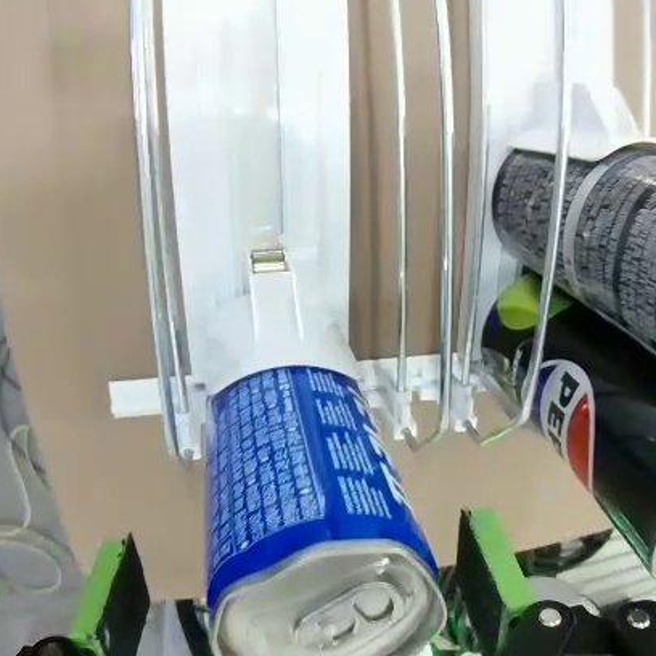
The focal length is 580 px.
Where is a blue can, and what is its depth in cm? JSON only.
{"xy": [325, 595], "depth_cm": 10.8}
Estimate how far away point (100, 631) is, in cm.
10.8
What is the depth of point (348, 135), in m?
0.204
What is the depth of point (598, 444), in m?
0.153
